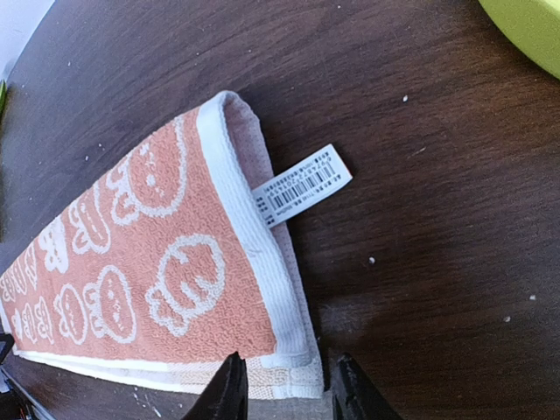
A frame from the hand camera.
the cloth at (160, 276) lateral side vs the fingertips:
left
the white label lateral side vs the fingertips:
right
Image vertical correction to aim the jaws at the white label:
up
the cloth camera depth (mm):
130
